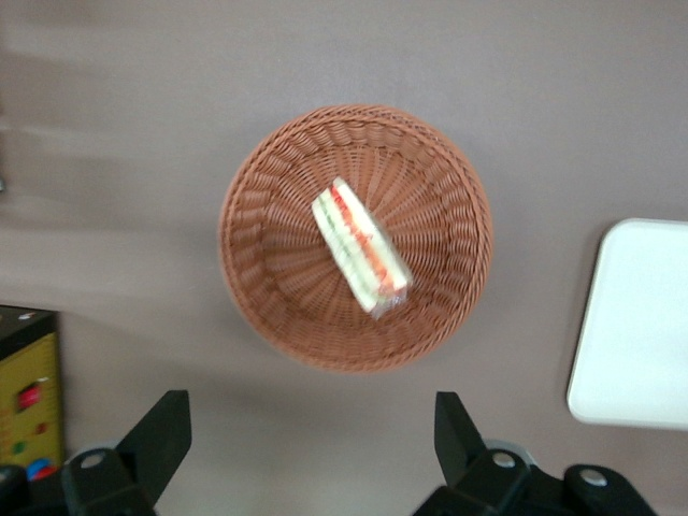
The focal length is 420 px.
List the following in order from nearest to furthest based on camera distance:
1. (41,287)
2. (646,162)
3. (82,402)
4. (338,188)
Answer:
(338,188) → (646,162) → (41,287) → (82,402)

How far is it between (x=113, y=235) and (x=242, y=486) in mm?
385

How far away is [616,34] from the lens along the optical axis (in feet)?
1.462

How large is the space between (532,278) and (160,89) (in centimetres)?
48.9

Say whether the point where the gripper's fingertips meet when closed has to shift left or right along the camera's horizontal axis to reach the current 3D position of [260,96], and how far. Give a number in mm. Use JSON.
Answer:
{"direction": "left", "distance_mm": 84}

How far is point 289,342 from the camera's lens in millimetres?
480

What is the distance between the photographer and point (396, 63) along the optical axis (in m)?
0.455

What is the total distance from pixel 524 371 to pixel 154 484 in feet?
1.686

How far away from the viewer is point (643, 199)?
0.486 m

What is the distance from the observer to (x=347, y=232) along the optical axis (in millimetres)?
416

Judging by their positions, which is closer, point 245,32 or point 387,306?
point 387,306

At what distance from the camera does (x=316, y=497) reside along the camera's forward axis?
59.1 cm

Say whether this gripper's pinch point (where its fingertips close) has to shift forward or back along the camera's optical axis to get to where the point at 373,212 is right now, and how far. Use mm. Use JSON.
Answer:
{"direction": "forward", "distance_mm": 307}

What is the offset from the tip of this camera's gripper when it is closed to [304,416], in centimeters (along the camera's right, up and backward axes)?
(-4.5, -15.4, -39.7)

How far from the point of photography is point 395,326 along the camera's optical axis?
503 millimetres

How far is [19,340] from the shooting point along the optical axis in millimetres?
465

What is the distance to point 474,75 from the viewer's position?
45.7 cm

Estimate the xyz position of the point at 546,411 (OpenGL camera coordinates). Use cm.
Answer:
(26.7, -19.7, -55.4)

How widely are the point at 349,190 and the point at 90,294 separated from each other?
14.02 inches

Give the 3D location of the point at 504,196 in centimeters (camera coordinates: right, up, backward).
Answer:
(18.5, 7.9, -48.8)

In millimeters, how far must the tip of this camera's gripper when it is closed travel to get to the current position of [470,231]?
333

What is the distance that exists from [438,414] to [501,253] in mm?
400

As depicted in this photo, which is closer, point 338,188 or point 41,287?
point 338,188

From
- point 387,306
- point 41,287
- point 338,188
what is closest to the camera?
point 387,306

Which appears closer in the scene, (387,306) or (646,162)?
(387,306)

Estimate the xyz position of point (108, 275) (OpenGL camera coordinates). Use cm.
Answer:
(-29.8, -1.5, -51.7)

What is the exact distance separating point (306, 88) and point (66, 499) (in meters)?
0.445
